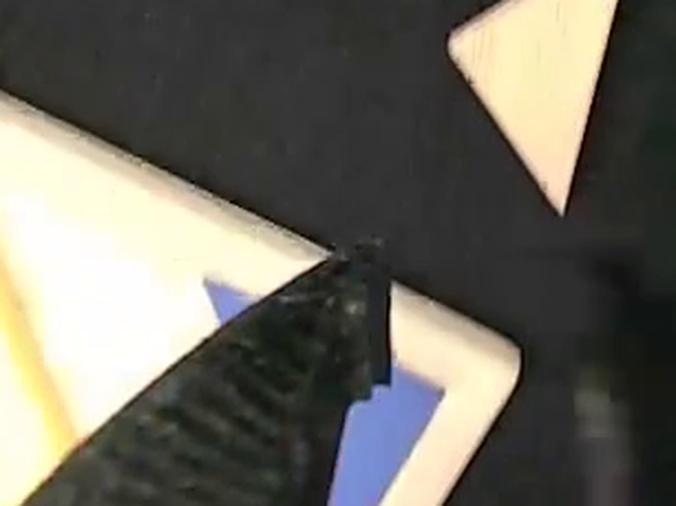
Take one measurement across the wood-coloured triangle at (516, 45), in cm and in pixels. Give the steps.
Physical span: about 2.4 cm
Endpoints: (456, 30), (602, 68)
Apparent span = sqrt((602 - 456)^2 + (68 - 30)^2) = 151 px
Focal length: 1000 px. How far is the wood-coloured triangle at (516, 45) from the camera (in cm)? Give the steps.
Distance from the camera = focal length * physical span / apparent span = 1000 * 2.4 / 151 = 15.9 cm
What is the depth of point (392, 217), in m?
0.181
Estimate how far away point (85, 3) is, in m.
0.170
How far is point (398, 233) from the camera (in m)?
0.182
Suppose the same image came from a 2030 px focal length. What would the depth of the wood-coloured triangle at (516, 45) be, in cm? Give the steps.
Distance from the camera = focal length * physical span / apparent span = 2030 * 2.4 / 151 = 32.3 cm
